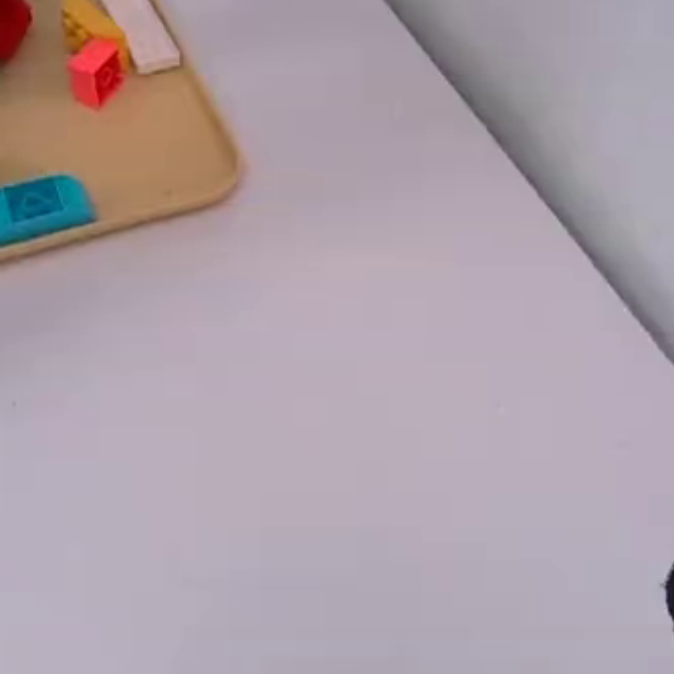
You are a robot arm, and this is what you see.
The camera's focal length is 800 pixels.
In this image, is the block at (93,67) narrower than 2 centimetres?
No.
Looking at this photo, what's the depth of the wooden tray at (156,156)?
About 51.7 centimetres.
